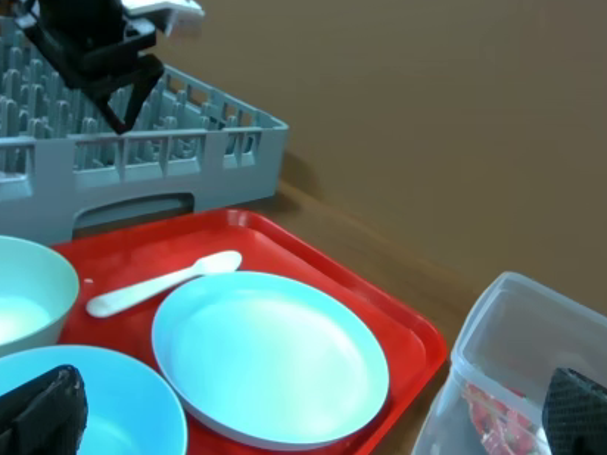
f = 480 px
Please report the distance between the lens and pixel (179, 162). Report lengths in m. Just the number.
0.519

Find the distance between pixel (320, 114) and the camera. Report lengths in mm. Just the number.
690

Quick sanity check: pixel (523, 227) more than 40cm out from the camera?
Yes

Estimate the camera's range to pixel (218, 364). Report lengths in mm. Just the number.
360

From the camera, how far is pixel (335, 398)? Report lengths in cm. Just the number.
36.2

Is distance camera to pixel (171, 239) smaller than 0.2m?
No

